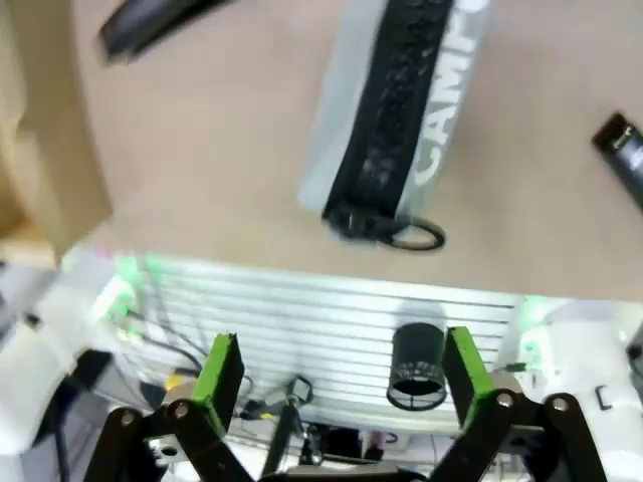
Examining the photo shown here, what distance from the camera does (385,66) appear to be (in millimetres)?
131

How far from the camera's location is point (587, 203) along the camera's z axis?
219 mm

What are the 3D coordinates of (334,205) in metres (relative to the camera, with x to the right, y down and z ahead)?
(0.006, -0.021, 0.173)

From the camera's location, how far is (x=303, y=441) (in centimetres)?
65.0

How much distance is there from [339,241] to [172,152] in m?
0.154

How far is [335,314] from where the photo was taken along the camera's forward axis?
53.5 centimetres

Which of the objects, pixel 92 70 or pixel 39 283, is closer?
pixel 92 70

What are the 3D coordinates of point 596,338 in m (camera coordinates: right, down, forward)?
(0.353, 0.115, 0.366)

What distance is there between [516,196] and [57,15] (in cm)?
39.0

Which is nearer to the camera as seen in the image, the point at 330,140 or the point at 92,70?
the point at 330,140

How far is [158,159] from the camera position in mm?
281

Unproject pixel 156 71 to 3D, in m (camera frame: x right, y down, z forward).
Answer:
(-0.127, -0.136, 0.238)

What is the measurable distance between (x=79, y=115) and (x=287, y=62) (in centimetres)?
19.6

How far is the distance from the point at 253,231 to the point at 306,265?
5.3 cm

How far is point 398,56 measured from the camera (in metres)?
0.128

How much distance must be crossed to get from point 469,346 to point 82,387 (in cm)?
231.1

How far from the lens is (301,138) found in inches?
9.72

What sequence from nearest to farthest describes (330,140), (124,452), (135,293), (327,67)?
(124,452) < (330,140) < (327,67) < (135,293)

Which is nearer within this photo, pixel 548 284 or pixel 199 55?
pixel 199 55

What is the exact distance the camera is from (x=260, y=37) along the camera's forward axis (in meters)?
0.212

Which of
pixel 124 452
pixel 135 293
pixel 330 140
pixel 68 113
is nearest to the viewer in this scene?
pixel 124 452

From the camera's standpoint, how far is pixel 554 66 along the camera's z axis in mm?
177

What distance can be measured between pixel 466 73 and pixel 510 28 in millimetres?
93
